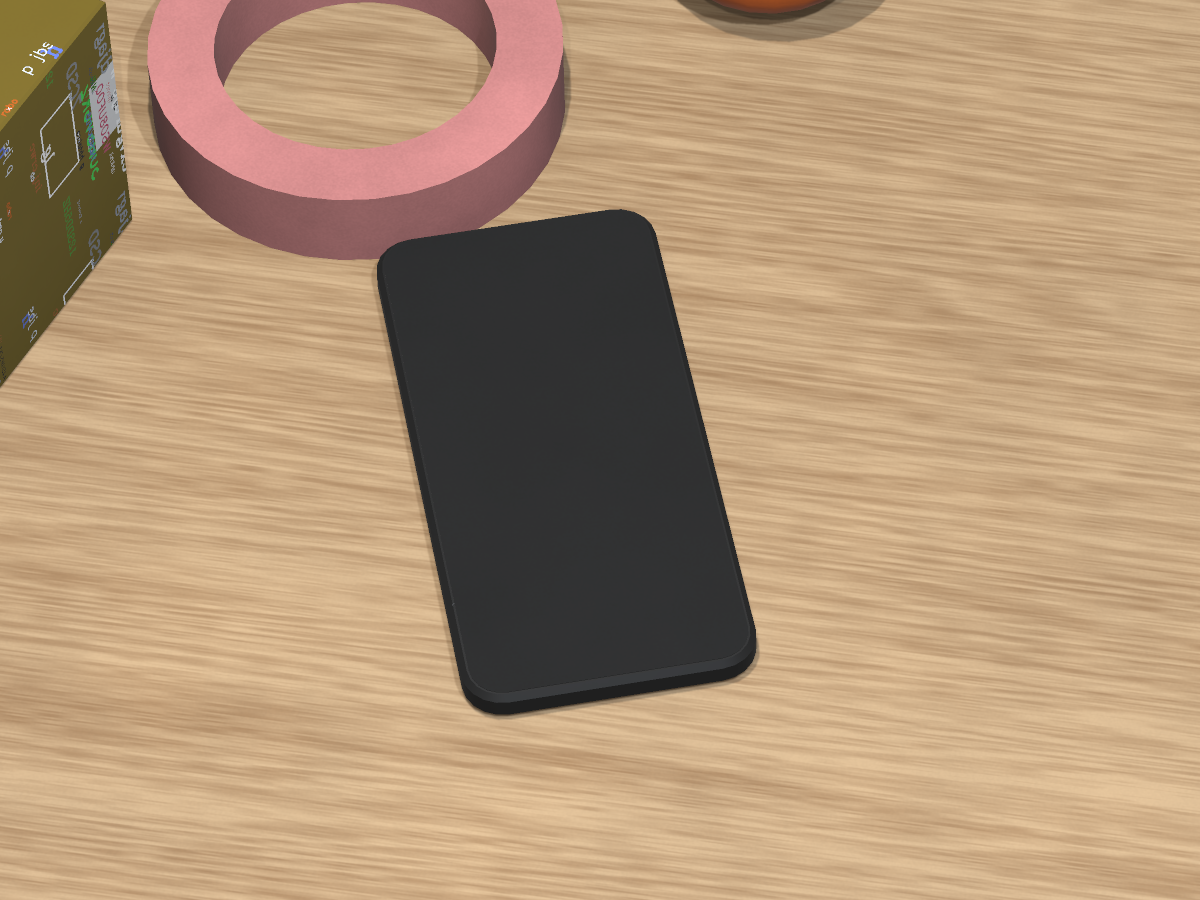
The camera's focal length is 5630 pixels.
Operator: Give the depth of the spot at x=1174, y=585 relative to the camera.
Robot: 1.42 m.
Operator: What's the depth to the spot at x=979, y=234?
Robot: 1.50 m.
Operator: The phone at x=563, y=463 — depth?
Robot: 1.44 m.
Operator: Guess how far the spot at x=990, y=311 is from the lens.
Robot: 1.48 m.
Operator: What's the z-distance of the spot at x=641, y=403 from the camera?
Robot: 1.45 m.
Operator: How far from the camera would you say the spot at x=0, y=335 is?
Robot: 1.45 m.
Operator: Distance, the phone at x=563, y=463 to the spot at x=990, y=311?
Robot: 0.13 m.
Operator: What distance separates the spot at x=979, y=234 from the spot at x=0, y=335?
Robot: 0.26 m.
